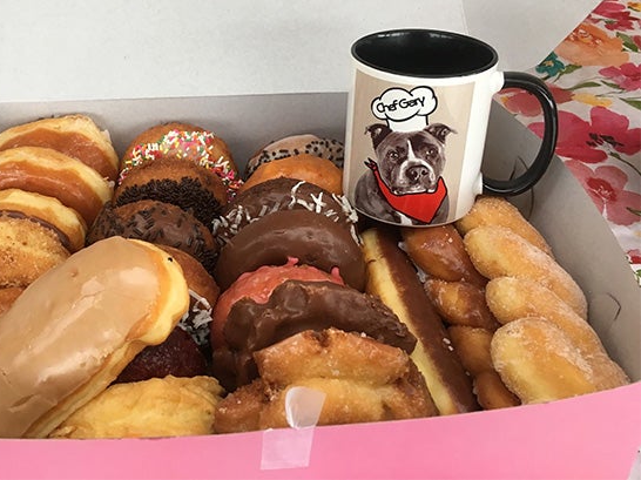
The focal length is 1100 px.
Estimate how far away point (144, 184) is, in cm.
65.4
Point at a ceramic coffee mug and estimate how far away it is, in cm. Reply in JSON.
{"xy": [429, 126], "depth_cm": 58.4}
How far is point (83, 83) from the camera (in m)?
0.724
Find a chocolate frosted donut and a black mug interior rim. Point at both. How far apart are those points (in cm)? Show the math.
Chocolate frosted donut: pixel (299, 318), depth ≈ 49.5 cm
Black mug interior rim: pixel (424, 53), depth ≈ 62.4 cm
Offset in the image plane ≈ 15.9 cm
Depth offset = 62.4 − 49.5 = 12.9 cm
Total distance = √(offset in the image plane² + depth offset²) = √(15.9² + 12.9²) = 20.5 cm
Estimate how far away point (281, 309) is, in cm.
49.4
